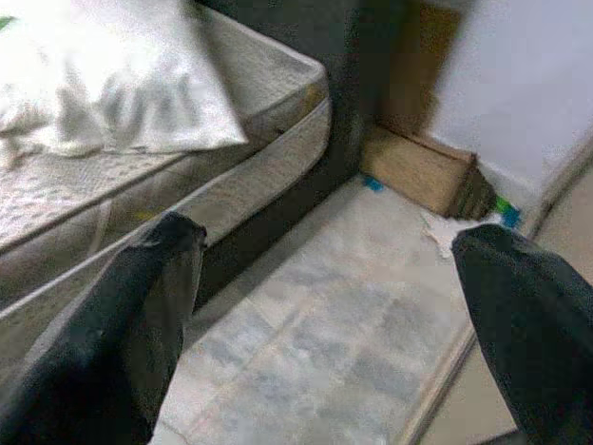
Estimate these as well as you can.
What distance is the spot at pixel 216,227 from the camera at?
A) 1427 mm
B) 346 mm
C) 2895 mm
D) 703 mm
D) 703 mm
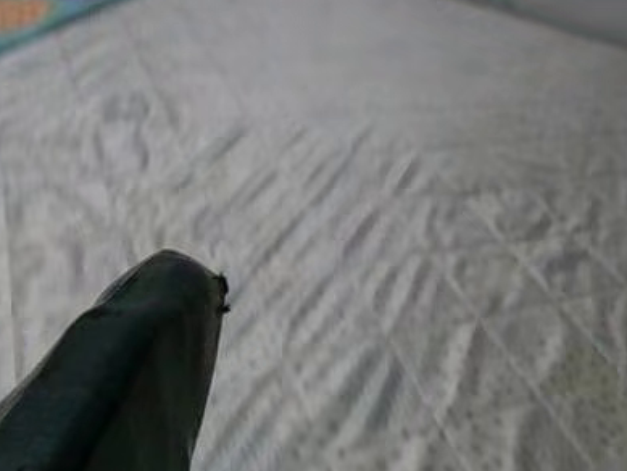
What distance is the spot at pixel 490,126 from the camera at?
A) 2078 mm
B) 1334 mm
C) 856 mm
C) 856 mm
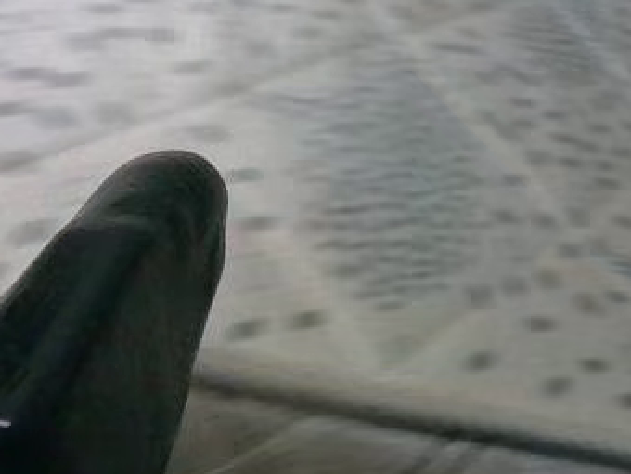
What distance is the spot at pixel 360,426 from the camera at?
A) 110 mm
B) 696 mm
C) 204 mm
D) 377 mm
C) 204 mm
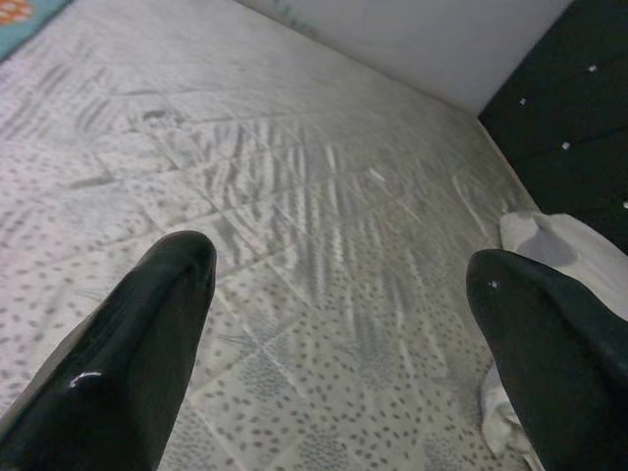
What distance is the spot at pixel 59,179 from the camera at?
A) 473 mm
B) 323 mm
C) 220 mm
A) 473 mm
